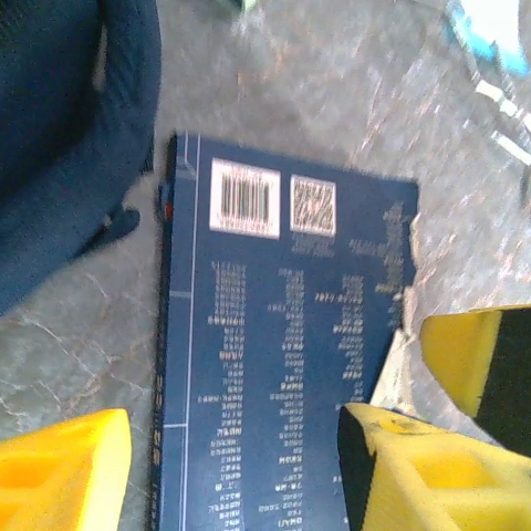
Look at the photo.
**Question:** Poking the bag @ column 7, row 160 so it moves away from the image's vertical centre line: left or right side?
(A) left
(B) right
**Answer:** (B)

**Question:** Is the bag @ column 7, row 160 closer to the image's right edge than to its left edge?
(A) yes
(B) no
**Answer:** (B)

